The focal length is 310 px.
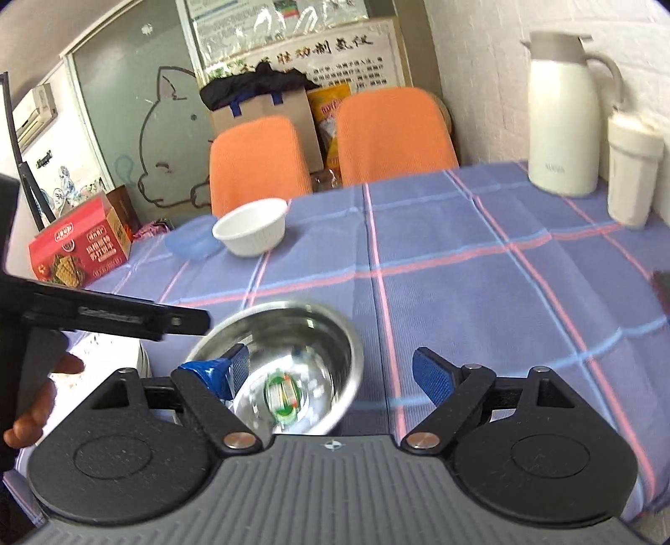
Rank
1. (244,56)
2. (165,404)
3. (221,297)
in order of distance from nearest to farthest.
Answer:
(165,404) → (221,297) → (244,56)

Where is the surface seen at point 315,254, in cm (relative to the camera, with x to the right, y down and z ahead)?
(-2.5, -2.4, 40.1)

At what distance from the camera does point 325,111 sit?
1209 mm

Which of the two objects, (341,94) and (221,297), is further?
(341,94)

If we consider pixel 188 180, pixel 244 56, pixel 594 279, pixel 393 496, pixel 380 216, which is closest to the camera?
pixel 393 496

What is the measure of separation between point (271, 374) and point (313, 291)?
11.8 centimetres

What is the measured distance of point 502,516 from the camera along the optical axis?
0.109 feet

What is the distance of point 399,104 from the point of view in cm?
88.3

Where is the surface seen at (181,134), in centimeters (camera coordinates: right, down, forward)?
(-81.1, -72.9, 139.3)

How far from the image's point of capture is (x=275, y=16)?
102.0 centimetres

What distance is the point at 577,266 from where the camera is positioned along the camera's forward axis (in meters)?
0.257

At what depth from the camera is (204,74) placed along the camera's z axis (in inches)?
46.35

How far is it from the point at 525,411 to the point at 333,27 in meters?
1.481

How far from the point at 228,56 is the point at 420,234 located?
1353 millimetres

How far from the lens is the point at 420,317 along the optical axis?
267 mm

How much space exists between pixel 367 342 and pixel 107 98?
1.951m

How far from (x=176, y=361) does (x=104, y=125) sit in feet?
6.050

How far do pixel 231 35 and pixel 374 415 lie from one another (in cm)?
155.6

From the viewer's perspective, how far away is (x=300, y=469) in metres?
0.048

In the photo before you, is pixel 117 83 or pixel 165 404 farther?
pixel 117 83

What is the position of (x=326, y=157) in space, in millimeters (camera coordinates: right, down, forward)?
(-33, -491, 1265)

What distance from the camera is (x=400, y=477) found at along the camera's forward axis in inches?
1.79

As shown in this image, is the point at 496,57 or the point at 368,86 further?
the point at 368,86
